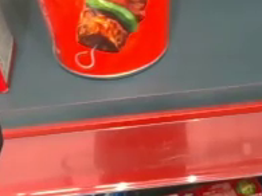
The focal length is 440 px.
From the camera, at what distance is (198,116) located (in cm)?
21.4

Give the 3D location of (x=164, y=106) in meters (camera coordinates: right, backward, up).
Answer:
(0.017, -0.221, -0.005)

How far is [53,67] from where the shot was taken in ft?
0.810

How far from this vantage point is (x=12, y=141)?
0.220 metres

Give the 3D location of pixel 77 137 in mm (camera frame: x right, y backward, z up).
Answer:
(-26, -218, -20)

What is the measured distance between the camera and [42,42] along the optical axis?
0.859 feet

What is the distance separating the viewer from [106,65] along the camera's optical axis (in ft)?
0.751

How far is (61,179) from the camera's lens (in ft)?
0.743

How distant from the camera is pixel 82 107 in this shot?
0.742ft

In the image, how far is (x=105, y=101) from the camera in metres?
0.224

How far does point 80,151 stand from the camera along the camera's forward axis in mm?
220
